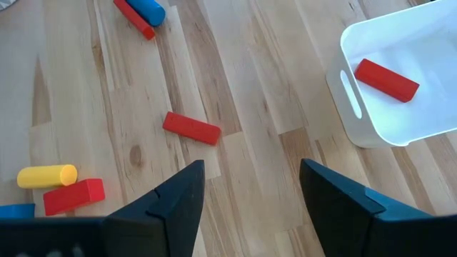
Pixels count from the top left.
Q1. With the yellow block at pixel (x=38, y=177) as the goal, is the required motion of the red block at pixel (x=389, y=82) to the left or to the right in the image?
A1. left

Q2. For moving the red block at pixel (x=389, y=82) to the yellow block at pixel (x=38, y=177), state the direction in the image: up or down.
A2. down

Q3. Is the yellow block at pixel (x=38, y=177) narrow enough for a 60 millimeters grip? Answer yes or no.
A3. yes

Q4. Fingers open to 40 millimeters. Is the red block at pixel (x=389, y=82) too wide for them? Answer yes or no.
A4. no

